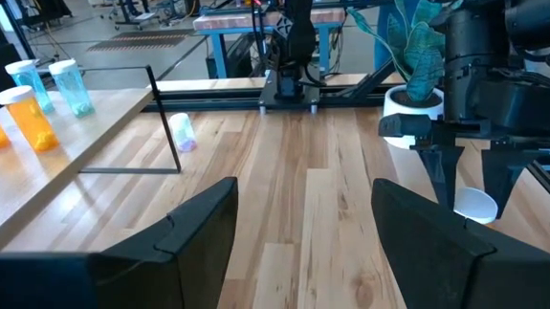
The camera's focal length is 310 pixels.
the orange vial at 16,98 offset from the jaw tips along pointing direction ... 0.186 m
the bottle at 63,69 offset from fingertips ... left 0.262 m; up 0.011 m; forward 0.259 m
